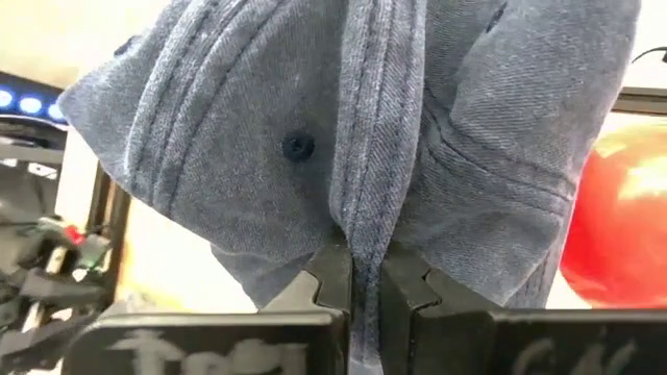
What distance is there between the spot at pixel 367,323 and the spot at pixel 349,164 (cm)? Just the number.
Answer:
4.4
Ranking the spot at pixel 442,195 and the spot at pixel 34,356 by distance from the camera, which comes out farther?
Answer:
spot at pixel 34,356
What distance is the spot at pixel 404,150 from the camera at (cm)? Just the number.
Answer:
8.9
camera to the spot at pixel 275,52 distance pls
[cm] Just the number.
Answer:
10.0
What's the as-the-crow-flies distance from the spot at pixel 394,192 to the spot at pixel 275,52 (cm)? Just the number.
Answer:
5.4
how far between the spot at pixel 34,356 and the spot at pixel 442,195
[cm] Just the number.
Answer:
42.8
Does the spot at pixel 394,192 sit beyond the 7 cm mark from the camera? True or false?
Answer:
true
